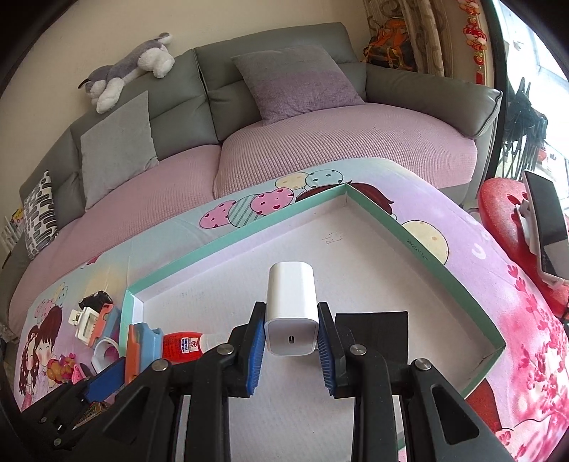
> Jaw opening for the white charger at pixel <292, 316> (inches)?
1 in.
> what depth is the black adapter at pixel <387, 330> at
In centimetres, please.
12 cm.
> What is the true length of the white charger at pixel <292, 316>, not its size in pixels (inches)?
2 in.
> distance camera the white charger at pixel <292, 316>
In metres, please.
0.10 m.
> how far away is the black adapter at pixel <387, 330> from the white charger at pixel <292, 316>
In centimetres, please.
7 cm.
